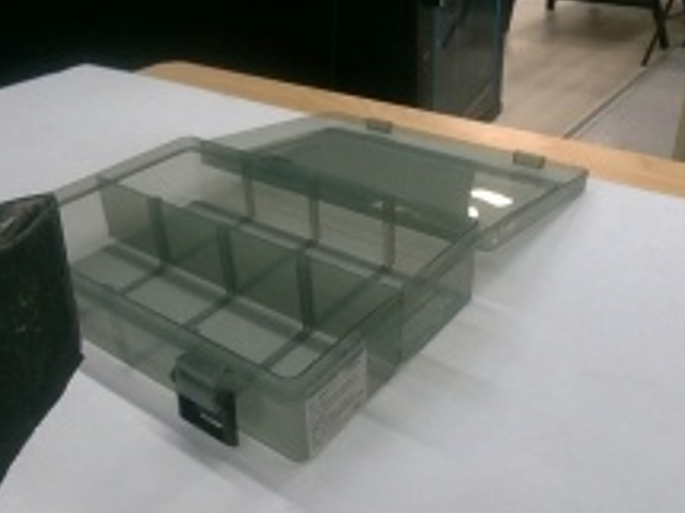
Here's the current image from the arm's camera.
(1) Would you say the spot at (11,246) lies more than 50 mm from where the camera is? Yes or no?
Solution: yes
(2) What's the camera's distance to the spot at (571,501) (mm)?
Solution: around 228 mm
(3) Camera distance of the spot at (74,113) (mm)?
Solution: around 593 mm
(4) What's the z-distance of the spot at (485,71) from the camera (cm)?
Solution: around 215.8 cm
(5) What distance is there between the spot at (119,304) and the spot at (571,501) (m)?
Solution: around 0.180 m
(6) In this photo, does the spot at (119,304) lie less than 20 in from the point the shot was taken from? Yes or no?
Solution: yes
